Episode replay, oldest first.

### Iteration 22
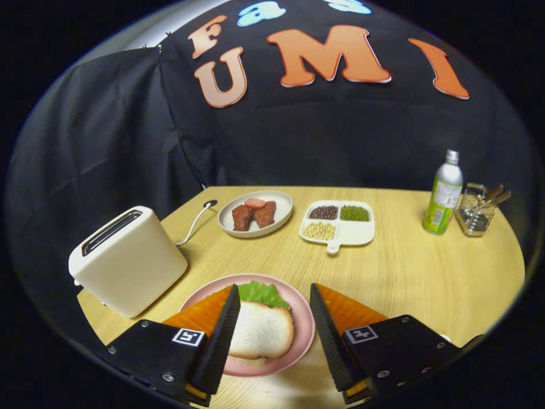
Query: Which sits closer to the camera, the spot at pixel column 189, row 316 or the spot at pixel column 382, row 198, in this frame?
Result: Comparing how far the spot at pixel column 189, row 316 and the spot at pixel column 382, row 198 are from the camera, the nearer is the spot at pixel column 189, row 316.

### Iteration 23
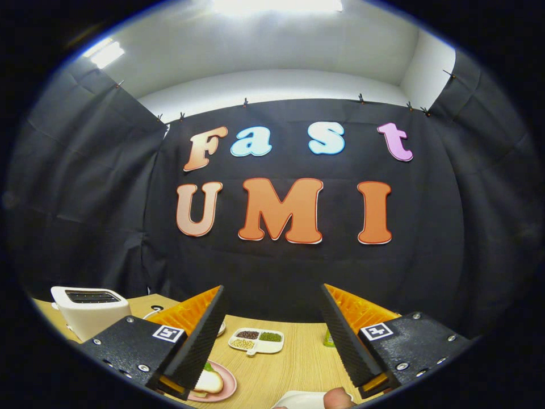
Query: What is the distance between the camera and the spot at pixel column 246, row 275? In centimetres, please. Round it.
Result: Relative to the camera, the spot at pixel column 246, row 275 sits at a depth of 79 cm.
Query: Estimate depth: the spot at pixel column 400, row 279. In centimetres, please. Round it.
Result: From the viewpoint of this photo, the spot at pixel column 400, row 279 is 62 cm away.
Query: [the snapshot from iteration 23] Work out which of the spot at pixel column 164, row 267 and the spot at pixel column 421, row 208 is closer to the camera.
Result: Of the spot at pixel column 164, row 267 and the spot at pixel column 421, row 208, the lower depth value goes to the spot at pixel column 421, row 208.
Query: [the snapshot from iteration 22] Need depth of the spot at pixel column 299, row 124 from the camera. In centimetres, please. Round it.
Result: The spot at pixel column 299, row 124 is at a depth of 62 cm.
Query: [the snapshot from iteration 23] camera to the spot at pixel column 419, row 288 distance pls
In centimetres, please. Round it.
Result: Measured from the camera, the spot at pixel column 419, row 288 is 57 cm away.
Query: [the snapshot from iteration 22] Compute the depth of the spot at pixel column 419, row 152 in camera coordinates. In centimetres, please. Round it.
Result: The range from the camera to the spot at pixel column 419, row 152 is 44 cm.
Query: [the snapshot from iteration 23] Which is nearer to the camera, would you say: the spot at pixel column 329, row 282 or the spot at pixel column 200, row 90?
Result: Between the spot at pixel column 329, row 282 and the spot at pixel column 200, row 90, the one that comes first in depth is the spot at pixel column 329, row 282.
